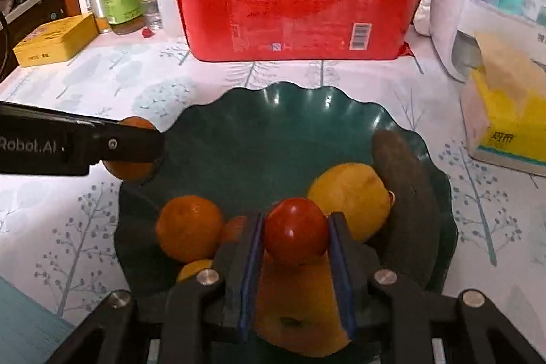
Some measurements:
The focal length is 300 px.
[request] Which is closer to the camera if you compare the small red tomato seen at <294, 228> and the yellow tissue pack seen at <518, 127>?
[reply] the small red tomato
[request] What depth would a depth sensor at the camera report for the green plate in m? Roughly is fine.
[reply] 0.25 m
[request] How far is the green plate seen at <251, 149> from the yellow tissue pack seen at <518, 127> in m? Roughly is fine.
[reply] 0.24 m
[request] Is the small red tomato seen at <294, 228> small enough across to fit a 0.01 m opening? (Y/N)
[reply] N
